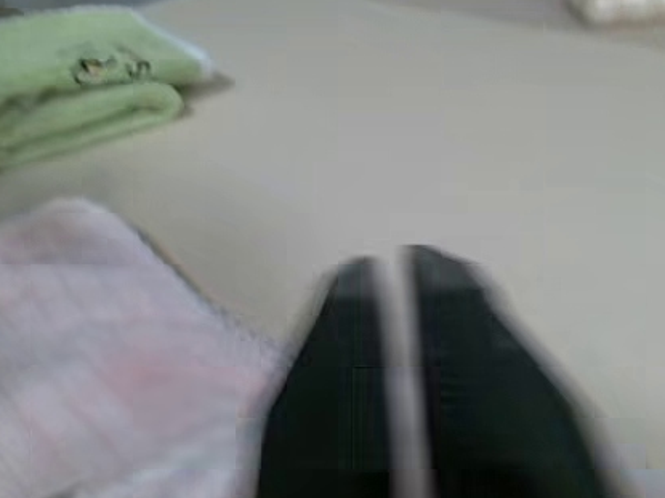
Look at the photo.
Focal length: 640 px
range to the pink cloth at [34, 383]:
20.8 cm.
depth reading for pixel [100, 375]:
20.9 cm.
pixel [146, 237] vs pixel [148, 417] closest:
Pixel [148, 417].
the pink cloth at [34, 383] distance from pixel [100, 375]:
2.2 cm.
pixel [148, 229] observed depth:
30.2 cm.
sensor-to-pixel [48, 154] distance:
37.3 cm.
